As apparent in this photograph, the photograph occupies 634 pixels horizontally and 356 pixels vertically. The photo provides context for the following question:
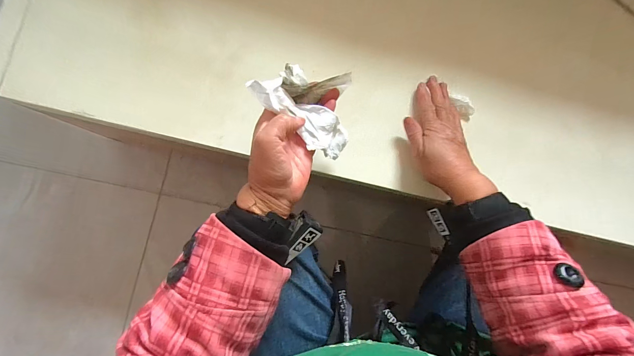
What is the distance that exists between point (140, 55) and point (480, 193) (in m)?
0.453

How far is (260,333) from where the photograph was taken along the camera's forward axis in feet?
0.985

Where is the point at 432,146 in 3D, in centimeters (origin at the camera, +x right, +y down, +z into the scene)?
(14.7, -4.0, 37.8)

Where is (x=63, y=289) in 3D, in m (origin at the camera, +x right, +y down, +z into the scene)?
(-0.525, 0.230, 0.616)

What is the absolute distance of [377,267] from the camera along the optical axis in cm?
71.5

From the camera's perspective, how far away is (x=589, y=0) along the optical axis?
0.497 m

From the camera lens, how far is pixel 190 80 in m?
0.393

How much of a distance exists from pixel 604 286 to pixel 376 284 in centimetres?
77.7

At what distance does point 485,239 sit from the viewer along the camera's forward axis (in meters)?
0.313

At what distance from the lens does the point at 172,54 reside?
1.286 feet

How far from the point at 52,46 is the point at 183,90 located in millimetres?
157

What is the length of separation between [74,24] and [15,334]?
0.633 meters

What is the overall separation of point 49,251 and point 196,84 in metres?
0.539

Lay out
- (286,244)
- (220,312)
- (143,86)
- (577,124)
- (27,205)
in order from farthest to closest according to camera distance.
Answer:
(27,205), (577,124), (143,86), (286,244), (220,312)

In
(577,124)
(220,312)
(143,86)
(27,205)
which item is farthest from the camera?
(27,205)

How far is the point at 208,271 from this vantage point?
0.275 m

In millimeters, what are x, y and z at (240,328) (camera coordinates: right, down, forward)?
(-71, 141, 277)

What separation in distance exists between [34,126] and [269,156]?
24.62 inches

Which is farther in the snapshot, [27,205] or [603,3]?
[27,205]

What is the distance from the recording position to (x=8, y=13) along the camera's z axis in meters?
0.353

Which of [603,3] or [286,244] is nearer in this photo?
[286,244]

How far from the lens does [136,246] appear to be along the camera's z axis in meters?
0.631

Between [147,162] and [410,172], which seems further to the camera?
[147,162]
